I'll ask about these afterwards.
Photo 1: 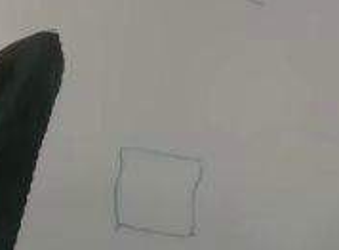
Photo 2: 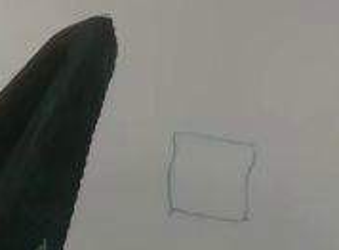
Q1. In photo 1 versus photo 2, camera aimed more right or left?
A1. right

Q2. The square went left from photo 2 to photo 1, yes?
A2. yes

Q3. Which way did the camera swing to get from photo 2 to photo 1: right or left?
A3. right

